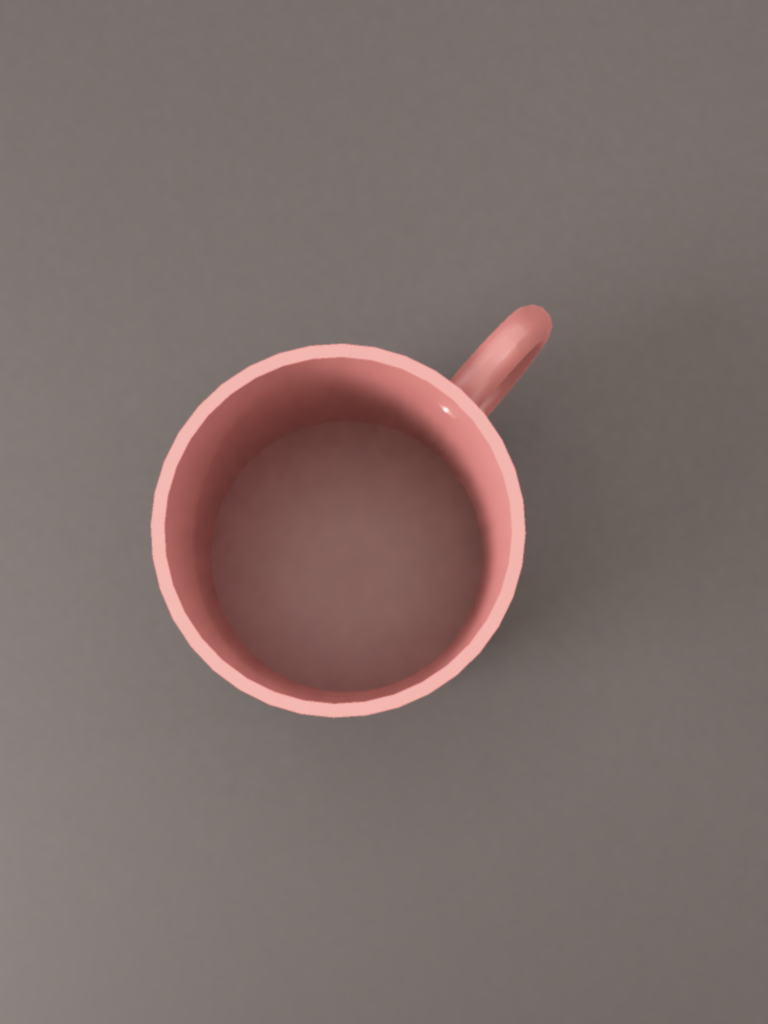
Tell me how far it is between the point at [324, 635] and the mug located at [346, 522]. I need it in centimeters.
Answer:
The mug located at [346, 522] lies at a distance from the point at [324, 635] of about 3.4 centimetres.
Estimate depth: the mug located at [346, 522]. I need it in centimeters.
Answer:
The distance from the camera to the mug located at [346, 522] comes out to 50.3 centimetres.
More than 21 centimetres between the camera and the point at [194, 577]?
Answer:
Yes.
